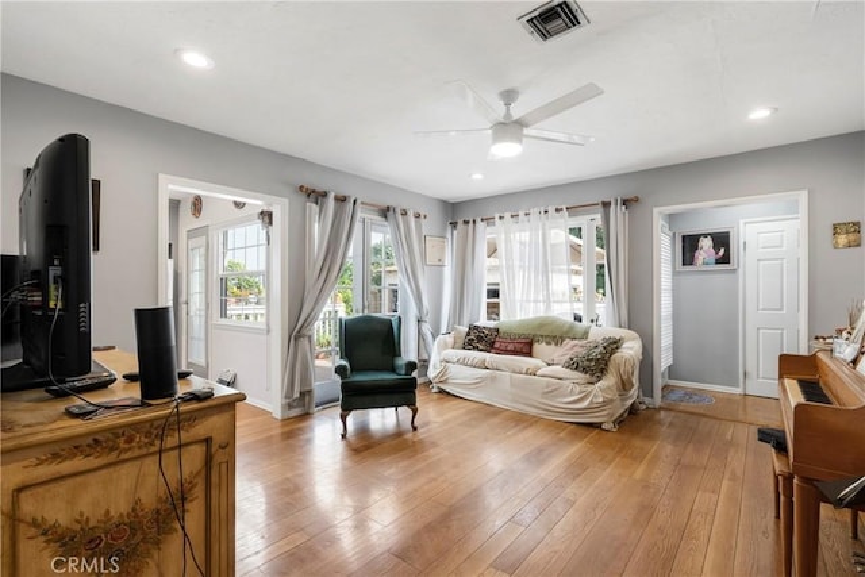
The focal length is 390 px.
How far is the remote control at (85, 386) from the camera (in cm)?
125.3
